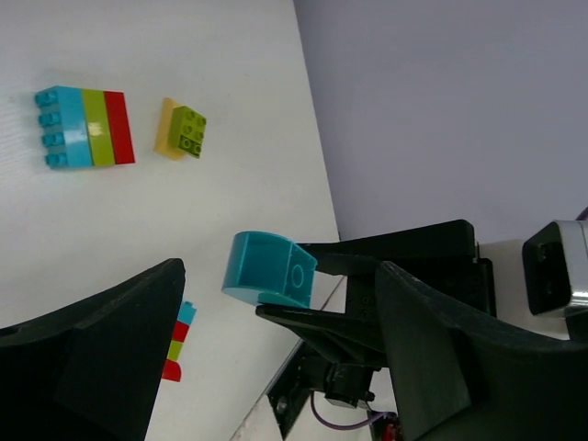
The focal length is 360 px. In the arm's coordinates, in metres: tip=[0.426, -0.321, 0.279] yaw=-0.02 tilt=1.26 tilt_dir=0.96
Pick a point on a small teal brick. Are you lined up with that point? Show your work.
Small teal brick: pixel (62, 119)
Spot straight below the gripper: (8, 251)
Offset right in the picture ≈ 0.019 m
Offset up in the picture ≈ 0.102 m
Picture right, in the arm's axes = (cos(yaw), sin(yaw)) = (cos(-0.02), sin(-0.02)) = (1.000, -0.020)
Picture up, in the arm's axes = (-sin(yaw), cos(yaw)) = (0.020, 1.000)
Move = offset right × picture right + offset up × picture up = 0.019 × (1.000, -0.020) + 0.102 × (0.020, 1.000) = (0.021, 0.102) m
Target = tip + move = (0.426, -0.321) + (0.021, 0.102) = (0.447, -0.219) m
Length of the move = √(0.021² + 0.102²) = 0.104 m
Lined up (within 0.02 m)? 0.104 ≥ 0.02, so no
